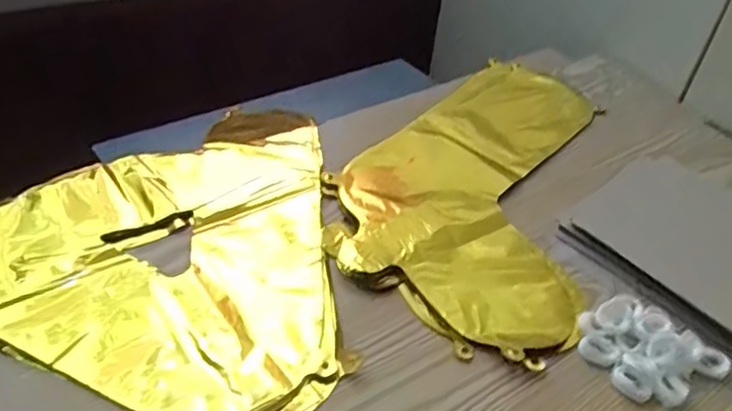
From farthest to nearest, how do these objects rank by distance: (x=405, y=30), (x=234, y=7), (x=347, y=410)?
1. (x=405, y=30)
2. (x=234, y=7)
3. (x=347, y=410)

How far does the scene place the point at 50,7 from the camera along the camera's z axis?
0.91m

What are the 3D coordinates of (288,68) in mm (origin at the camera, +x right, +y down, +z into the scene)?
(-156, -274, 1249)

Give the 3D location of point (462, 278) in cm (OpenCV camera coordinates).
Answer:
(7.7, 5.8, 49.5)

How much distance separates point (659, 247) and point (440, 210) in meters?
0.21

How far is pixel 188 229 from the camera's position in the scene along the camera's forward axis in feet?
1.67

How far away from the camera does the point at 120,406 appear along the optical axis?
38.5 cm

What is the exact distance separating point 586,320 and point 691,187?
0.26 metres

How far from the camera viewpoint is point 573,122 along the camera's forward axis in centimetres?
71.0

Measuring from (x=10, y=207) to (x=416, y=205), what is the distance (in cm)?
33.6

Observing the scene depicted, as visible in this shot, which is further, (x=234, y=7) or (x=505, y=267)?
(x=234, y=7)

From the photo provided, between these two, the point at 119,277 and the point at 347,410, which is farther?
the point at 119,277

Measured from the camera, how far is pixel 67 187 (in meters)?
0.53

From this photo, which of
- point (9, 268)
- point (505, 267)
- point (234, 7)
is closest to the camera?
point (9, 268)

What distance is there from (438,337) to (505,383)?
5.6cm

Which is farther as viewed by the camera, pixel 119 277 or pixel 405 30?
pixel 405 30

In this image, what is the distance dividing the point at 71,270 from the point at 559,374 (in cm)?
36.2

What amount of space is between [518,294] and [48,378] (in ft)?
1.10

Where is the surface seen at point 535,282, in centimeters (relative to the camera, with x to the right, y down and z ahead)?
(13.6, 6.2, 50.2)

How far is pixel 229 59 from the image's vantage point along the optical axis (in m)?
1.18

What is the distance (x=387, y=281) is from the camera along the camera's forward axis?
0.48 m

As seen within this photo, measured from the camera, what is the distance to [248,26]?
1.13 meters

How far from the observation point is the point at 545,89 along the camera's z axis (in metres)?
0.76
